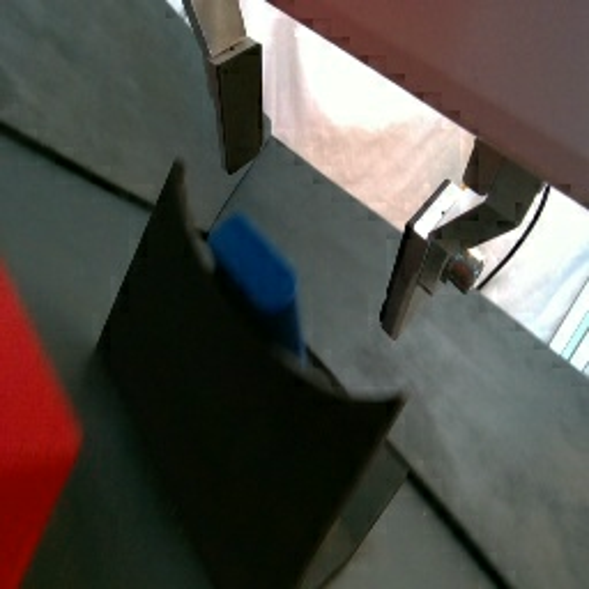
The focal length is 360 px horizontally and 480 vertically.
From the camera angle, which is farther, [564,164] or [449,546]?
[449,546]

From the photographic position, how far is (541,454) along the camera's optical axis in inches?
12.05

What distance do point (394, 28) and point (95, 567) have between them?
4.91 inches

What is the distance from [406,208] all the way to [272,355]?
50.2 centimetres

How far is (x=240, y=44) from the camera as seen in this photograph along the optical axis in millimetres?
129

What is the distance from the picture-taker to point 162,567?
0.357 ft

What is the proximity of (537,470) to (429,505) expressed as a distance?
3.81 inches

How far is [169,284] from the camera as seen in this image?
0.481 feet

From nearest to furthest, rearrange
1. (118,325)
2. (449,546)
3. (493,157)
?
(493,157) → (118,325) → (449,546)

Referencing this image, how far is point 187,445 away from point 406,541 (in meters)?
0.16

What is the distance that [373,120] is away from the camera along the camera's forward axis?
0.60 m

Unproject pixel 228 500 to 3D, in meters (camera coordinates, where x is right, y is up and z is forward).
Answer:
(-0.019, -0.050, 0.118)

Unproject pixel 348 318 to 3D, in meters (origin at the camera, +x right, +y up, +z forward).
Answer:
(0.065, -0.017, 0.384)

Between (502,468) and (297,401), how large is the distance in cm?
27.2

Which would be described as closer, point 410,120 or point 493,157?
point 493,157

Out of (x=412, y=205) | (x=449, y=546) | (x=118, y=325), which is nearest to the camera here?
(x=118, y=325)

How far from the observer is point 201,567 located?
0.12 metres

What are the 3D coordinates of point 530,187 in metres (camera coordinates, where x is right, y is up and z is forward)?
(0.057, 0.019, 0.084)

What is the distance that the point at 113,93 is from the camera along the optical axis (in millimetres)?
360

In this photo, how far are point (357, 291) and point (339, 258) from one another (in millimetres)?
45

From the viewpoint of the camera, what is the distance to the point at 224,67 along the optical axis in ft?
0.42

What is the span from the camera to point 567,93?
0.06 meters

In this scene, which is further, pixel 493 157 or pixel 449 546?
pixel 449 546
